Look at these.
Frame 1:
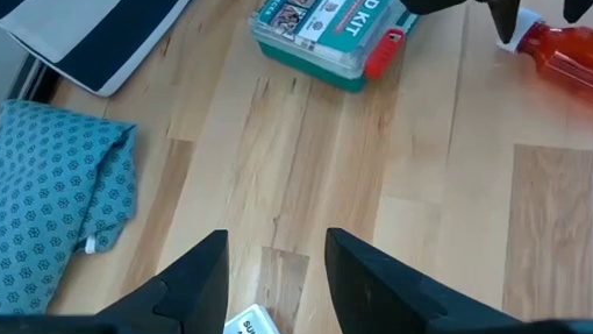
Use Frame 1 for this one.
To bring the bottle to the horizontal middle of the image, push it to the left.
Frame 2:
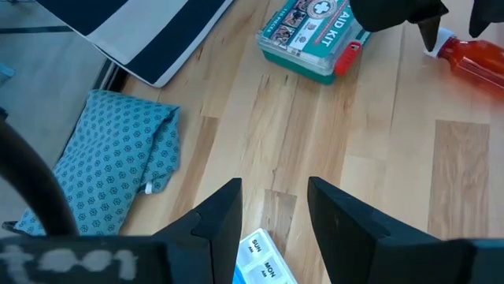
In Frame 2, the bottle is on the right.
